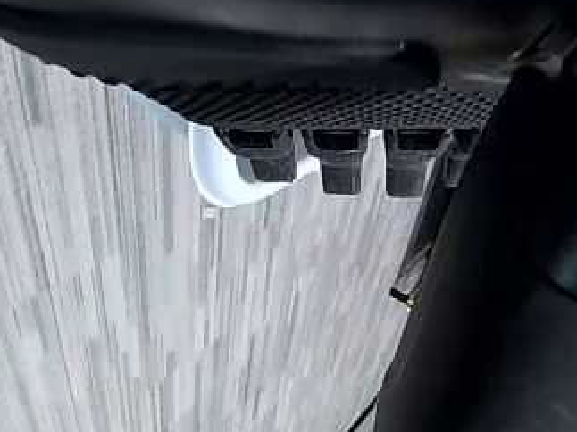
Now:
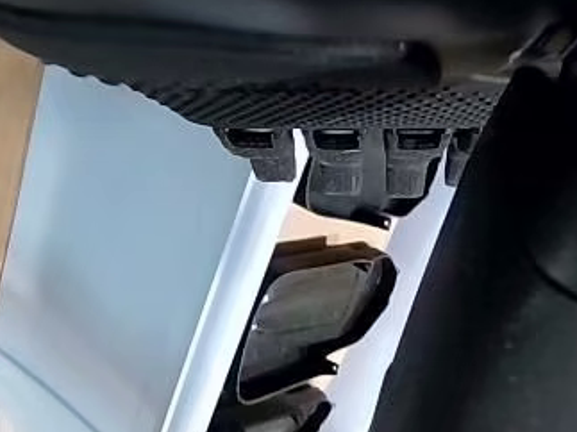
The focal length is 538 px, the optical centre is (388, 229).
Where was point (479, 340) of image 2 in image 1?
on the gripper
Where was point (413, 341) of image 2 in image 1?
on the gripper
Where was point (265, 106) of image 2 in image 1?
on the gripper
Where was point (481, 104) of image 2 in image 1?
on the gripper
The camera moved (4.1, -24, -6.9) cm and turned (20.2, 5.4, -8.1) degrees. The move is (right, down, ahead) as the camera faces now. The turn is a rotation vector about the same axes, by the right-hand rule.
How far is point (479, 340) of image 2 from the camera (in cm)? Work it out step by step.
In image 1: it moves with the camera, so can't triangulate
Depth ≈ 6.4 cm
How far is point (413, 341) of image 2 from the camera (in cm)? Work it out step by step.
In image 1: it moves with the camera, so can't triangulate
Depth ≈ 7.6 cm
